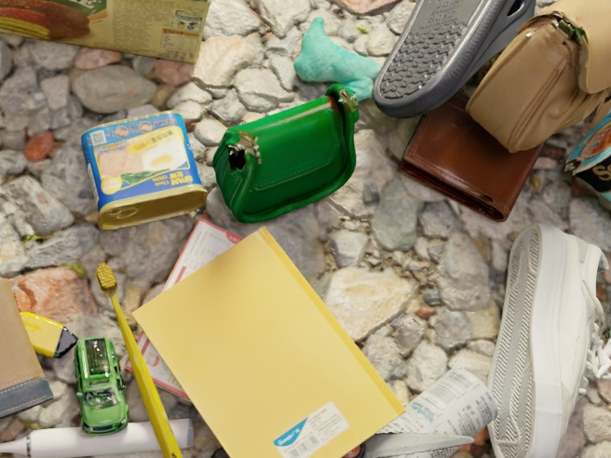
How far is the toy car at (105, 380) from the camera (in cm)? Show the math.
Edges: (93, 337), (106, 434)
Physical size ~ 8.5 cm
Size in the image = sqrt((106 - 93)**2 + (434 - 337)**2) = 98 px
Focal length ~ 850 px
Distance = focal length * physical size / size in the image = 850 * 8.5 / 98 = 73.7 cm
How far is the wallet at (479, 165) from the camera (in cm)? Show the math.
Edges: (417, 124), (525, 182)
Physical size ~ 12.1 cm
Size in the image = sqrt((525 - 417)**2 + (182 - 124)**2) = 123 px
Distance = focal length * physical size / size in the image = 850 * 12.1 / 123 = 83.6 cm
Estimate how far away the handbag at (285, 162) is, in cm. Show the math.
Edges: (215, 179), (358, 118)
Physical size ~ 13.9 cm
Size in the image = sqrt((358 - 215)**2 + (179 - 118)**2) = 155 px
Distance = focal length * physical size / size in the image = 850 * 13.9 / 155 = 76.2 cm
